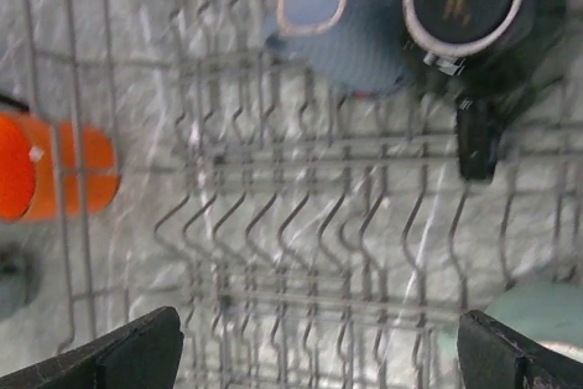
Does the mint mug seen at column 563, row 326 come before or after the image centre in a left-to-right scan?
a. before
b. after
b
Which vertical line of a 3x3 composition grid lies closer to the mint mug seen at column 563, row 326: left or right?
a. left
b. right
b
